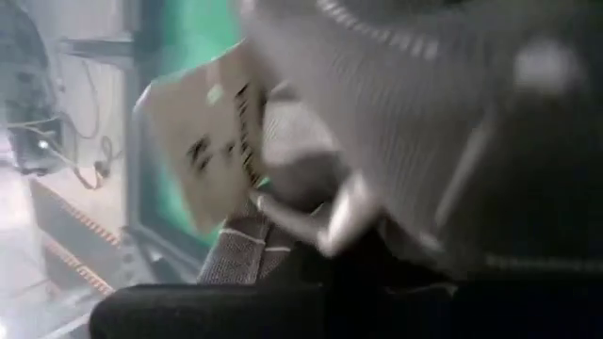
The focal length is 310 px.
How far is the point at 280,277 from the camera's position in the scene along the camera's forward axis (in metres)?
0.062

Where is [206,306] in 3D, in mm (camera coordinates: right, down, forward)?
(-11, 16, 35)

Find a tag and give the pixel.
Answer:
(203, 141)

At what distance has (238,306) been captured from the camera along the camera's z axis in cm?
3.5

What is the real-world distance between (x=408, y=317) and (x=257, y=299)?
0.027 meters

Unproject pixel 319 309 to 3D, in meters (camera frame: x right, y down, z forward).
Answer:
(0.002, 0.016, 0.035)

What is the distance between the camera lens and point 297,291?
0.035m

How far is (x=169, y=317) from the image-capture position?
0.036 m

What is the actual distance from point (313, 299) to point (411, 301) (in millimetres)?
20

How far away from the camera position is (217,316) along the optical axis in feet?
0.118

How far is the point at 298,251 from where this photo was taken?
0.072 m

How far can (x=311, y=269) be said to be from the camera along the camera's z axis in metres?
0.064

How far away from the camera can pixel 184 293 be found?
0.115 feet

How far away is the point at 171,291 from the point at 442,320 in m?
0.033
